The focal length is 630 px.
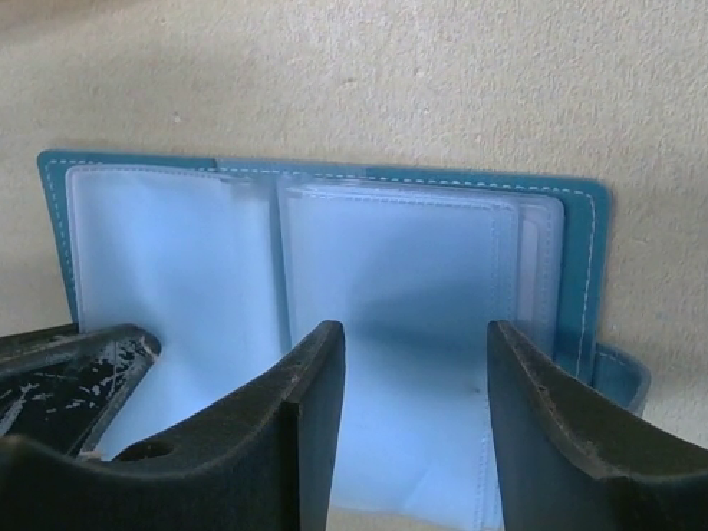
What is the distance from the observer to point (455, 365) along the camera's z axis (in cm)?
16.3

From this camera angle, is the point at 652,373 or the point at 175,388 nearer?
the point at 652,373

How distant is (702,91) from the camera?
0.123 meters

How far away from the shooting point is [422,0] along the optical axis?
0.138 metres

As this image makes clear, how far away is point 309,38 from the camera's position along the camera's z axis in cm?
15.2

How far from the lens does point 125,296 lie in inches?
7.66

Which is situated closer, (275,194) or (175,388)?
(275,194)

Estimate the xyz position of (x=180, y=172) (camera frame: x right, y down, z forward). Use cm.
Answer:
(-4.7, -2.5, 17.6)

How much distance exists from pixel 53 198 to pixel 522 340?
0.150m

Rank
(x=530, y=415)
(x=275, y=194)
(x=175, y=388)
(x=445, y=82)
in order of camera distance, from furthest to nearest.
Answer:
(x=175, y=388)
(x=275, y=194)
(x=445, y=82)
(x=530, y=415)

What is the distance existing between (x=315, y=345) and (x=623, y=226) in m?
0.075

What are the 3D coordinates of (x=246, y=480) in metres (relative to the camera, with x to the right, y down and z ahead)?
(-0.012, 0.023, 0.069)

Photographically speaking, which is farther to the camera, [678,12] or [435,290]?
[435,290]

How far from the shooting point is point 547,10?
12.9 centimetres

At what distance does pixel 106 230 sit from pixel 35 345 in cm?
3.8

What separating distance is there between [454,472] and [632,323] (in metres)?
0.066

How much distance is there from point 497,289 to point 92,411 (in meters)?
0.118

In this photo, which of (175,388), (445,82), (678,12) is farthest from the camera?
(175,388)

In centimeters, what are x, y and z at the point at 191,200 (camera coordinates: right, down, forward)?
(-4.4, -1.8, 17.6)

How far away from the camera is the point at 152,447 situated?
79mm

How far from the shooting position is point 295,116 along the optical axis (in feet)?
0.526

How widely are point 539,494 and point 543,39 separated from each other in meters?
0.095

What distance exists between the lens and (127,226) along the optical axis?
0.612 ft
